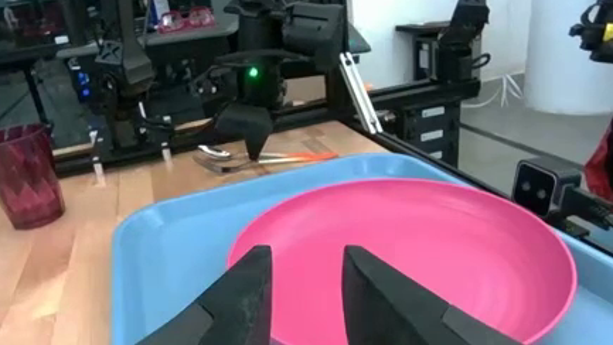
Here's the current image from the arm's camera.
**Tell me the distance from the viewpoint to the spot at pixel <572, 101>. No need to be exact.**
That's 144 inches.

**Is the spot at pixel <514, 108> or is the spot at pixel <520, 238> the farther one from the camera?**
I think the spot at pixel <514, 108>.

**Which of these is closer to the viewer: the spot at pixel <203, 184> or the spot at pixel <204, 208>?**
The spot at pixel <204, 208>, by the look of it.

